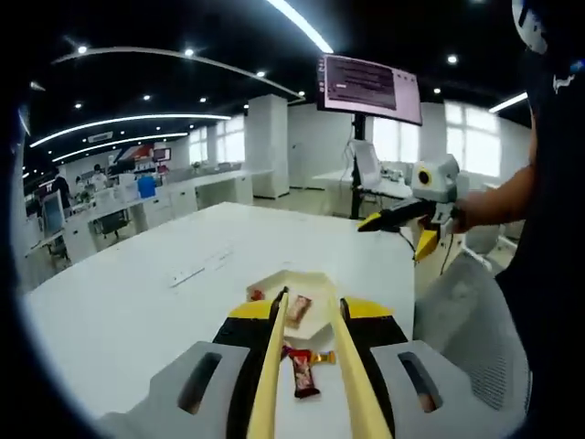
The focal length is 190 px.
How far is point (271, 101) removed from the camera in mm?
3936

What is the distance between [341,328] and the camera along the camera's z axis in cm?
7.6

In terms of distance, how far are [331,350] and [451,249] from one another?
7.878ft

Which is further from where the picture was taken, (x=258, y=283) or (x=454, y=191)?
(x=258, y=283)

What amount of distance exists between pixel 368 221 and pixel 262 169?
4.357 meters

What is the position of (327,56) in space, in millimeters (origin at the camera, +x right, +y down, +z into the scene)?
(105, -810, 724)

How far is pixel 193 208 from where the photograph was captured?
2282 mm

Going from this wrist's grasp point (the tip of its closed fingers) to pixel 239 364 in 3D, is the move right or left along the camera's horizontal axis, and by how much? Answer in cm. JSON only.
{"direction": "left", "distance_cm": 2.1}

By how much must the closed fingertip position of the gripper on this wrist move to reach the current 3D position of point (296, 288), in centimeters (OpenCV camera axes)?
(-2.2, 12.5, 32.3)

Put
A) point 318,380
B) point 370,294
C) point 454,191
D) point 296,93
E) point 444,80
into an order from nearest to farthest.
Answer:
1. point 318,380
2. point 454,191
3. point 370,294
4. point 444,80
5. point 296,93

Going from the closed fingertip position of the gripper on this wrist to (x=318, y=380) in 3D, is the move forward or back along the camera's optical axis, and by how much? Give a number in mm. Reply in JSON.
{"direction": "forward", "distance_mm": 96}

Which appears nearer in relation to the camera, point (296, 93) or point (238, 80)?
point (238, 80)

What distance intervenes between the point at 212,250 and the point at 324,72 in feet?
3.072

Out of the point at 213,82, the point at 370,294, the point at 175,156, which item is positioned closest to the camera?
the point at 370,294

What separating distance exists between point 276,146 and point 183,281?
4.356 metres

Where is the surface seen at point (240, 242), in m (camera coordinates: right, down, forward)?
(-0.250, 0.099, 0.699)

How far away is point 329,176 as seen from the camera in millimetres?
2481

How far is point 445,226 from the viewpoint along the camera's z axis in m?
0.238

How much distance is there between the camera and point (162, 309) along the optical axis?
330 mm

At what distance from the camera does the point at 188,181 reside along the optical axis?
2.934 m

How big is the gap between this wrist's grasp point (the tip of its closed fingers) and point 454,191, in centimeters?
29.5

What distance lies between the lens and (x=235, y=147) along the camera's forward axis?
5155 mm

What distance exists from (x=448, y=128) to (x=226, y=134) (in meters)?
6.113

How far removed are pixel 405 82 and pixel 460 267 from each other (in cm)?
103.6

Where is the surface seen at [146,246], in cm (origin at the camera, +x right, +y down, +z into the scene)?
(-70.6, 13.2, 62.5)

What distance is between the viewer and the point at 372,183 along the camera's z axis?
3.307ft

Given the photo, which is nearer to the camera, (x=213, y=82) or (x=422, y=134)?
(x=213, y=82)
